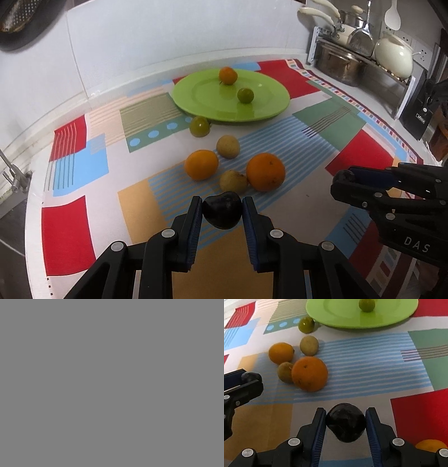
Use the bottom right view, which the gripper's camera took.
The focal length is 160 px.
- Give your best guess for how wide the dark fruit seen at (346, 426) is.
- 2.7 centimetres
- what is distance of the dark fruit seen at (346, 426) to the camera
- 10.5 centimetres
